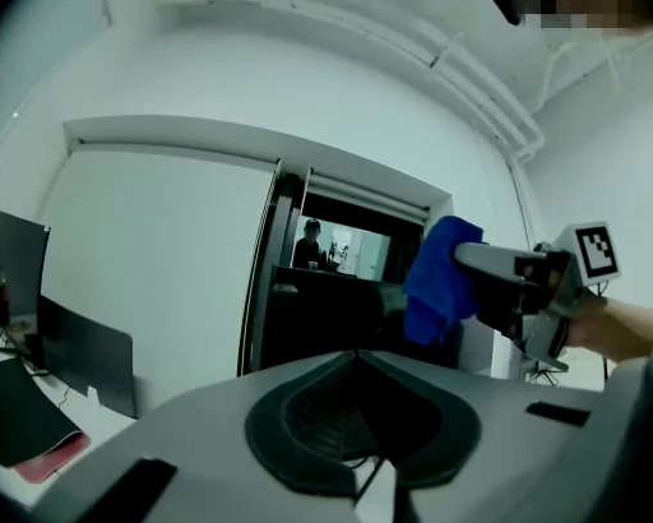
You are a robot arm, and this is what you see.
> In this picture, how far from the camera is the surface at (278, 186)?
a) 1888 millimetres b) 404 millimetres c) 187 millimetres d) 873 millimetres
d
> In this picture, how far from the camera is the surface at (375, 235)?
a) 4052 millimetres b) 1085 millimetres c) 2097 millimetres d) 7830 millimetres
b
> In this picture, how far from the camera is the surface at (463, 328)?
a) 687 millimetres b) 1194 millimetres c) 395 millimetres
c
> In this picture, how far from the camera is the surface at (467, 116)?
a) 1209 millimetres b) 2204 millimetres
a
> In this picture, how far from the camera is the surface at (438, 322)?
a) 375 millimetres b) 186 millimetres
b
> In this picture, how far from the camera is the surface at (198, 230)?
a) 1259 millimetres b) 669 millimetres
b
